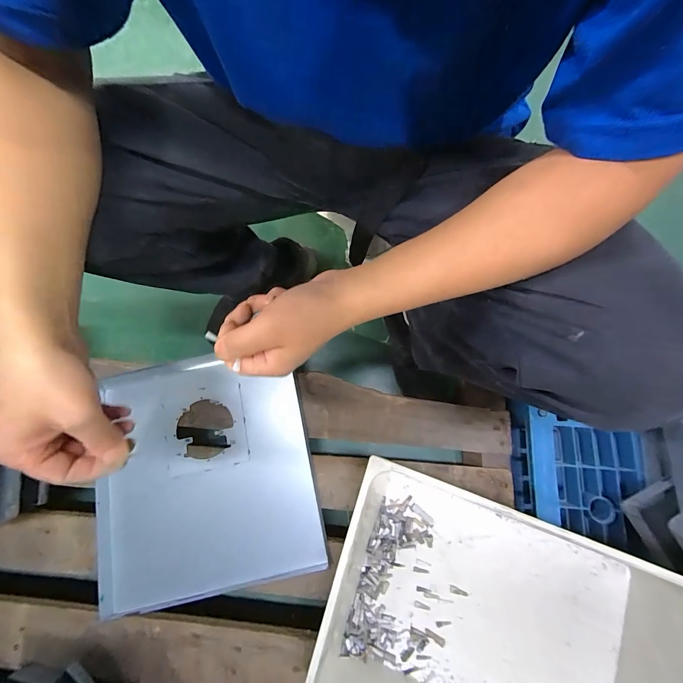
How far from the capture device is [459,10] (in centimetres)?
19.8

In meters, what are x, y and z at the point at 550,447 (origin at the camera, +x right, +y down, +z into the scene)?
(0.304, 0.155, 0.449)

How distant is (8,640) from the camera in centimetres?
43.3

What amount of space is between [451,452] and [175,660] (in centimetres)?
51.9

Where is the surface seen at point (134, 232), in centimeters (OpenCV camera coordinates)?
(-23.1, -12.1, 34.4)

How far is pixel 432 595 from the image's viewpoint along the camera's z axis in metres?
0.42

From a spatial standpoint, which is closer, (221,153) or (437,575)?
(221,153)

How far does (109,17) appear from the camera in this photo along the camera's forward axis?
23.0 cm

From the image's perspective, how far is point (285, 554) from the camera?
1.419ft

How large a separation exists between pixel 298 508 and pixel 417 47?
1.730 ft

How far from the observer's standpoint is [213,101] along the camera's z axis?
0.34 meters

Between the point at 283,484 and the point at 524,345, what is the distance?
1.265 ft

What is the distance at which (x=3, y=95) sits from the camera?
0.713 feet

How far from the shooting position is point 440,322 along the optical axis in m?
0.40

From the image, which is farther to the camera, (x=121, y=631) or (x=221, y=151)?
(x=121, y=631)

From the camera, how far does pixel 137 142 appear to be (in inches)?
12.29

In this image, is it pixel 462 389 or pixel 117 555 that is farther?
pixel 462 389

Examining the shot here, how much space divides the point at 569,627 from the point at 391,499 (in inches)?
9.63

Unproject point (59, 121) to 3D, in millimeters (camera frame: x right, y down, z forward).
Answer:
(-223, -174, 243)

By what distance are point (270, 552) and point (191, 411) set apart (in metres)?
0.25

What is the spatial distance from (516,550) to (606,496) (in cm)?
15.0

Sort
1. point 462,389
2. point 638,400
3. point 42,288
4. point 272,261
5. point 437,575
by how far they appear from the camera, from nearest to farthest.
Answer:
point 638,400 < point 42,288 < point 437,575 < point 272,261 < point 462,389

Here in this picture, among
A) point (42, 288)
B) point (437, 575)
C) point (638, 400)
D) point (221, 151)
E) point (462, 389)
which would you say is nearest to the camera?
point (638, 400)
